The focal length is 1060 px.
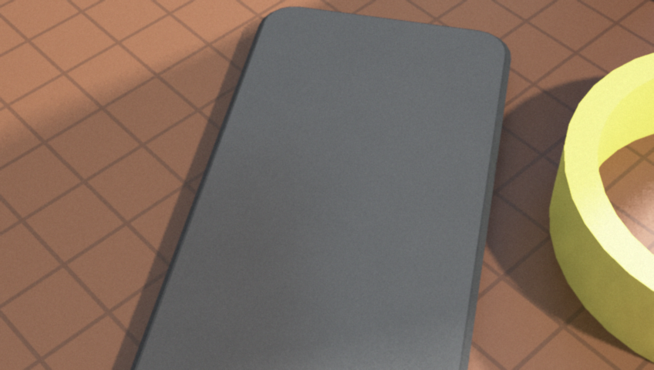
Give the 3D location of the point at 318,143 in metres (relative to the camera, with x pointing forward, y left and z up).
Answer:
(0.282, 0.002, 0.011)

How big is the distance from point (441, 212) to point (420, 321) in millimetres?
33

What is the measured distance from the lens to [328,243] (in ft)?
0.854

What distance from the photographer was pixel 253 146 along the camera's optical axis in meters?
0.281

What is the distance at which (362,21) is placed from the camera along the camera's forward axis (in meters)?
0.313

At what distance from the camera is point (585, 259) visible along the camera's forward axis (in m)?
0.249

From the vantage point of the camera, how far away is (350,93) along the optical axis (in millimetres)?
294

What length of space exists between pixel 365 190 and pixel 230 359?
59 millimetres

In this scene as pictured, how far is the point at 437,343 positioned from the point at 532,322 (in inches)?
1.09

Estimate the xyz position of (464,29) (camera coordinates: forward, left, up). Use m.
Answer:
(0.310, -0.040, 0.046)

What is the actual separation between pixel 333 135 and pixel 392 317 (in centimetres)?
6.0

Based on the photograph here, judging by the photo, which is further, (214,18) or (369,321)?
(214,18)

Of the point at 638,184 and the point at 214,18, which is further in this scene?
the point at 214,18

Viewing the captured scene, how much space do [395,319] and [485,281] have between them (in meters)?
0.030

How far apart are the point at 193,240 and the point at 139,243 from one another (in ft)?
0.059

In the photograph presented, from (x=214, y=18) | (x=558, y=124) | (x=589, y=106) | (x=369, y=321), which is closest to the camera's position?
(x=369, y=321)

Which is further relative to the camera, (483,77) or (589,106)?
(483,77)

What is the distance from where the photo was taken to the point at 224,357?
0.240 m

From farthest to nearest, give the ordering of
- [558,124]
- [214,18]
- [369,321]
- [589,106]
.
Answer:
[214,18], [558,124], [589,106], [369,321]

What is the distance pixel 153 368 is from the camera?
23.8cm

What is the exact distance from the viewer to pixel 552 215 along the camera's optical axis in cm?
27.0

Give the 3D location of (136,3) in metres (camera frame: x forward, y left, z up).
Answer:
(0.332, 0.060, 0.057)

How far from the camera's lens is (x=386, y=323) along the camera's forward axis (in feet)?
0.805
